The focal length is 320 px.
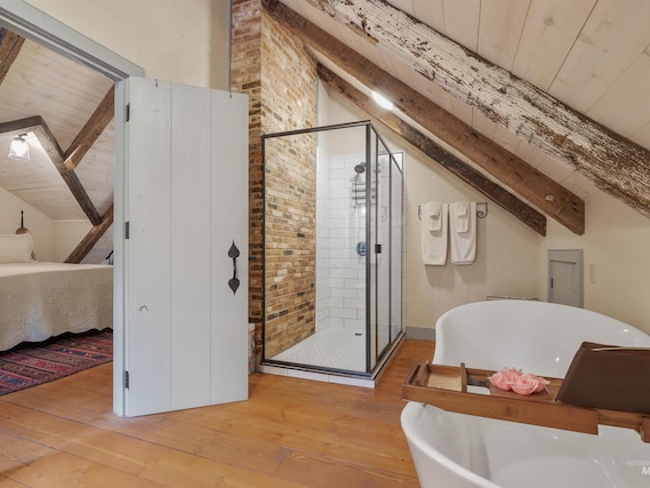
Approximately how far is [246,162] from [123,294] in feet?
3.60

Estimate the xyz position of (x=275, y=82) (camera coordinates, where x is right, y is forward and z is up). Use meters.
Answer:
(-0.44, 2.85, 1.44)

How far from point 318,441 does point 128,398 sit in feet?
3.76

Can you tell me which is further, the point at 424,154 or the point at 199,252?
the point at 424,154

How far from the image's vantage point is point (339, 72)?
142 inches

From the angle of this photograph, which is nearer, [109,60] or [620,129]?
[620,129]

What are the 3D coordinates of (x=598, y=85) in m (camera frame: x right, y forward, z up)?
(0.94, 1.14, 0.55)

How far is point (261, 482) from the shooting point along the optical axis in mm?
1363

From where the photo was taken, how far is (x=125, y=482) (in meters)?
1.35

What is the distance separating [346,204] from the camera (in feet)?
11.7

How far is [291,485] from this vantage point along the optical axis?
1357 mm

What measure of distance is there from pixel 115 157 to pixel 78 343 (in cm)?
244

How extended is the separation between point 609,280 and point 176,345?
8.67ft

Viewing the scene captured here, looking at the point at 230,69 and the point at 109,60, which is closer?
the point at 109,60

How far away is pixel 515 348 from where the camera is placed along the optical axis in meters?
2.18

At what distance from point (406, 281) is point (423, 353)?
858 millimetres

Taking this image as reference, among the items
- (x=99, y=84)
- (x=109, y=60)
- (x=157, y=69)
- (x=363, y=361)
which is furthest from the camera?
(x=99, y=84)

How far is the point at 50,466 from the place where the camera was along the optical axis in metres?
1.44

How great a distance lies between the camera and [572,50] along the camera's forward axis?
3.48ft

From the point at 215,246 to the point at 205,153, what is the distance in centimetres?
59

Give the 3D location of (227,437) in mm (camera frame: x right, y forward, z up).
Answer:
(-515, 1682, -1020)

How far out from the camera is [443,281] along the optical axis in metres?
3.57

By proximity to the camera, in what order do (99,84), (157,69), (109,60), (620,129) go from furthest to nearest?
(99,84), (157,69), (109,60), (620,129)
